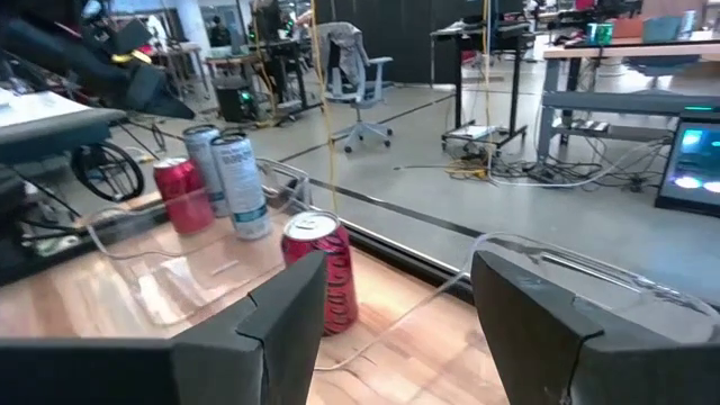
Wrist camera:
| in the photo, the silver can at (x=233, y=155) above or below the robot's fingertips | Above. |
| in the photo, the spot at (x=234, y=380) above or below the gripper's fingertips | Below. |
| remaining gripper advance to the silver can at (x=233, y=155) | 15.8 inches. |
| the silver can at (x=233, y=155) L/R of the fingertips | Left. |
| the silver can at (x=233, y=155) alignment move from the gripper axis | 7.7 inches left, then 2.4 inches down. |
